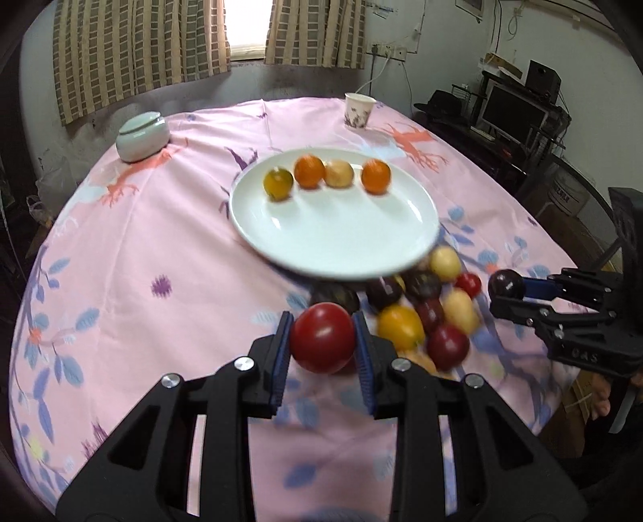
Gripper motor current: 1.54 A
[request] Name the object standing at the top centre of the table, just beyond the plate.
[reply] a small patterned cup
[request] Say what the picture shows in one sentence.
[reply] A black gripper holds a round red fruit above a pink-covered table with a plate and an assortment of small colourful fruits.
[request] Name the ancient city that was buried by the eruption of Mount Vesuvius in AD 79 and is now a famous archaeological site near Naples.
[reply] The city was Pompeii.
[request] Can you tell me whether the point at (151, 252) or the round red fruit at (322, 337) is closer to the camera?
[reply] That would be the round red fruit at (322, 337).
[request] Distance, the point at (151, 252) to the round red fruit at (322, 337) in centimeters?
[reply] Straight line: 25.5 cm.
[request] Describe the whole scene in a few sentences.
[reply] A round table covered with a pink patterned cloth holds a pale plate with four small tomato-like fruits on it, and more fruits in red, yellow and dark colours lie beside the plate. A black gripper in the foreground holds a round red fruit, and another black gripper reaches in from the right. Behind the table are a curtained window, a monitor and a speaker.
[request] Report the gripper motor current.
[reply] 1.54 A
